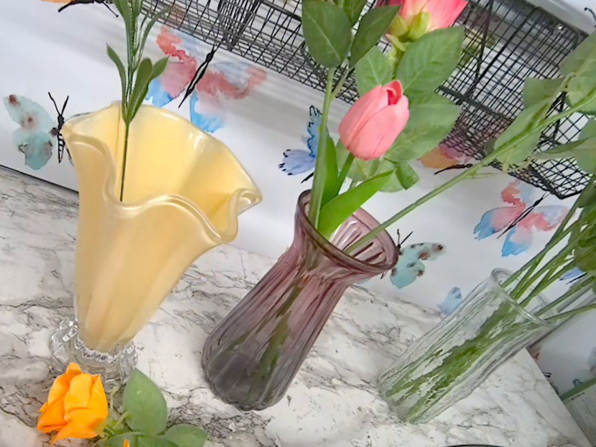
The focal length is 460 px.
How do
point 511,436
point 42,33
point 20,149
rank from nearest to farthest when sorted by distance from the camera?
1. point 42,33
2. point 20,149
3. point 511,436

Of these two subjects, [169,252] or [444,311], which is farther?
[444,311]

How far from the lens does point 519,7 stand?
2.129 feet

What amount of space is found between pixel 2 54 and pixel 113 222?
37.6cm

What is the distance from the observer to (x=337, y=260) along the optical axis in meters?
0.399

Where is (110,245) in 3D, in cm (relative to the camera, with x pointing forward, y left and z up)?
(29.7, 12.8, -1.3)

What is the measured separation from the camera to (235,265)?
0.671m

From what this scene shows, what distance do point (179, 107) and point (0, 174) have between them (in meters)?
0.251

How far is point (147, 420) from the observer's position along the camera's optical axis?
0.374 meters

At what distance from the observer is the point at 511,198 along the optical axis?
2.724 feet

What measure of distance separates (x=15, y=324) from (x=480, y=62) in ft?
2.025

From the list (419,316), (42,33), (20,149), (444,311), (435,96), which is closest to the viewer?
(435,96)

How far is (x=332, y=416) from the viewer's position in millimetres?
551

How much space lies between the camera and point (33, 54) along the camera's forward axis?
0.517 m

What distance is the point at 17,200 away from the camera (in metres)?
0.519

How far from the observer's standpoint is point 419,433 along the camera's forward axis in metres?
0.616

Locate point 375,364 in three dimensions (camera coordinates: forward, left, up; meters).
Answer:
(0.674, -0.101, -0.186)

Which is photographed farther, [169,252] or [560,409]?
[560,409]

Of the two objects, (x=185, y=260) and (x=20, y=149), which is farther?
(x=20, y=149)

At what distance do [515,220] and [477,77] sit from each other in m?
0.267

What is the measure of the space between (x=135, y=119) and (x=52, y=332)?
22.3 cm

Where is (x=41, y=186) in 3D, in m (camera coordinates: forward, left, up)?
(0.564, 0.341, 0.052)

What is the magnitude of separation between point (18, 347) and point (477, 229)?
71.6cm
